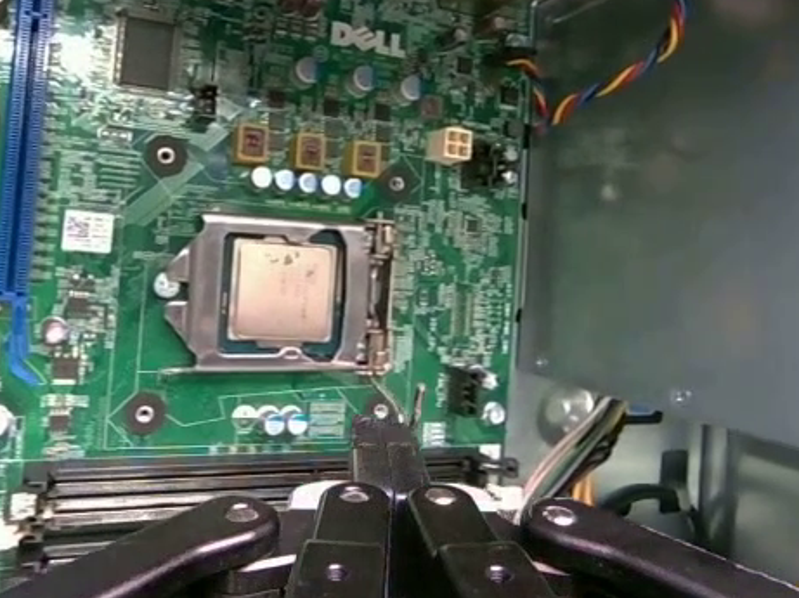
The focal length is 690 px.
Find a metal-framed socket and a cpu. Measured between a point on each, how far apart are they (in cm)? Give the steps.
Metal-framed socket: pixel (186, 300), depth: about 20.3 cm
Cpu: pixel (281, 290), depth: about 20.8 cm
Difference across the image: about 2.8 cm
Depth difference = 20.8 - 20.3 = 0.5 cm
Straight-line distance = sqrt(difference across the image^2 + depth difference^2) = sqrt(2.8^2 + 0.5^2) = 2.8 cm
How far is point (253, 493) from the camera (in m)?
0.206
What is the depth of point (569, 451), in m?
0.244
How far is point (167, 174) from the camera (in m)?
0.203
